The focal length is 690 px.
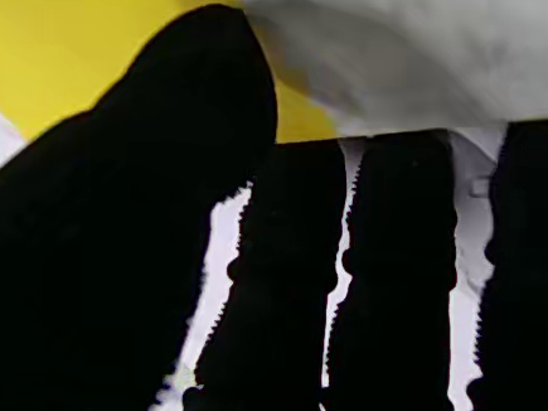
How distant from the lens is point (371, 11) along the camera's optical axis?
105 millimetres

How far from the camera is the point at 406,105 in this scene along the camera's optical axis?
0.383ft

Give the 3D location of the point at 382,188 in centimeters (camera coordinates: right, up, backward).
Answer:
(2.0, 0.3, -12.6)

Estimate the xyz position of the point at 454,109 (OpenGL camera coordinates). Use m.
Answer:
(0.030, 0.016, -0.111)

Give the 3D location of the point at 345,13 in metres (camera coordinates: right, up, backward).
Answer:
(0.012, 0.031, -0.108)

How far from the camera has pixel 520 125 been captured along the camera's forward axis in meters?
0.10

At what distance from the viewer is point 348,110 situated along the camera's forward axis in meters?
0.13

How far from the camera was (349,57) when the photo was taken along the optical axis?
115mm

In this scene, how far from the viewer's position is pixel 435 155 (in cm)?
12.7

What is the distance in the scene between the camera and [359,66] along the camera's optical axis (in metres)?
0.12

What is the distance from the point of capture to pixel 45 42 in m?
0.17

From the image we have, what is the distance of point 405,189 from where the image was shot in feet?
0.41
